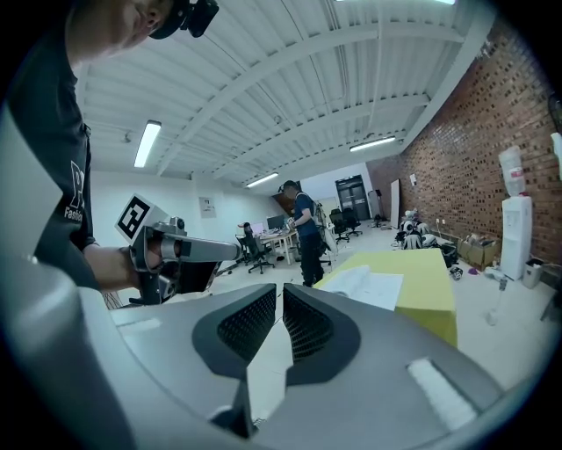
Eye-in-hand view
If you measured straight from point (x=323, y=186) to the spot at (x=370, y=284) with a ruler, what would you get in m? 5.60 metres
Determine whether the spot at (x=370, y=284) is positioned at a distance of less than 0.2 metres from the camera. No
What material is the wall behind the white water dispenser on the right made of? Brick
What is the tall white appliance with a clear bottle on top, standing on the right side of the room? Dispenser
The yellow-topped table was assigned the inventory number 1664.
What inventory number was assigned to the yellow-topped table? 1664
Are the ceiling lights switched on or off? Switched on
